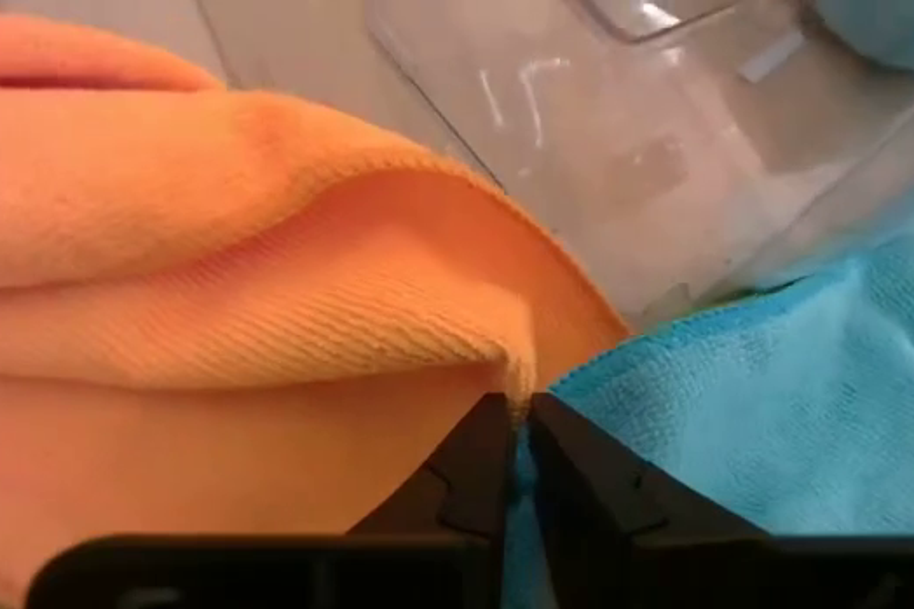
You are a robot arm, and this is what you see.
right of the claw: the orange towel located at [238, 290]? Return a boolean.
False
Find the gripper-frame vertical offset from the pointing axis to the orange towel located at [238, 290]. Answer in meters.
up: 0.020
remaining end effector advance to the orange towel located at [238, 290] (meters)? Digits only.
0.014
